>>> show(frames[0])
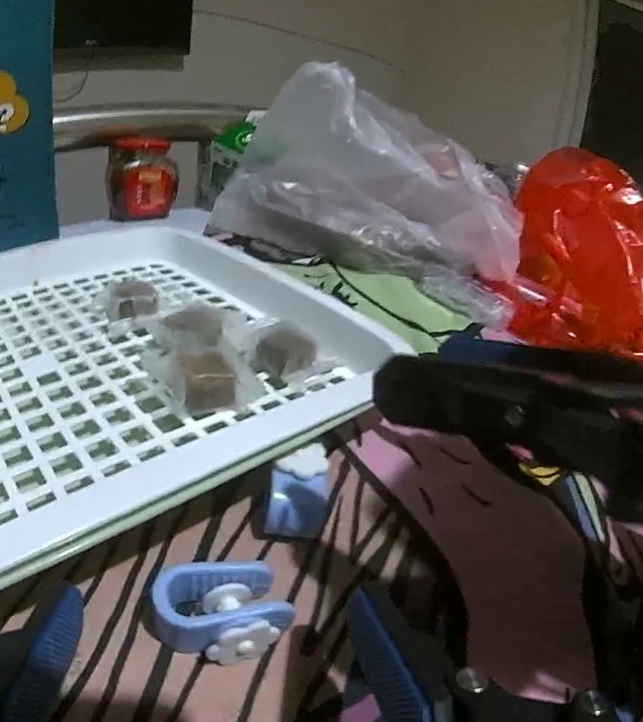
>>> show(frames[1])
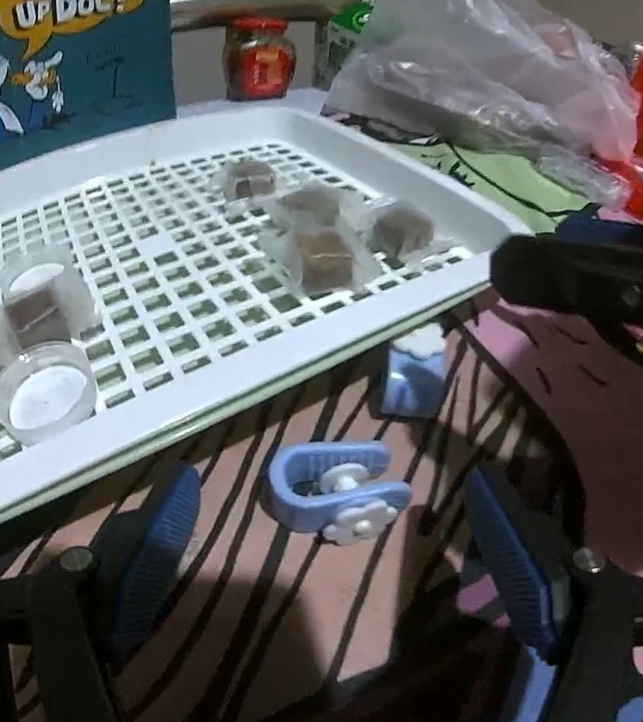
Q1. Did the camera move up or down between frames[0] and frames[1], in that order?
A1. down

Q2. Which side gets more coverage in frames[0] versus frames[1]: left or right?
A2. right

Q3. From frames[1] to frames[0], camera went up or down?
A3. up

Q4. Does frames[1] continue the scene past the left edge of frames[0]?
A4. yes

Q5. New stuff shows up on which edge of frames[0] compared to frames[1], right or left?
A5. right

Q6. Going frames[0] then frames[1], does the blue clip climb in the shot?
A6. yes

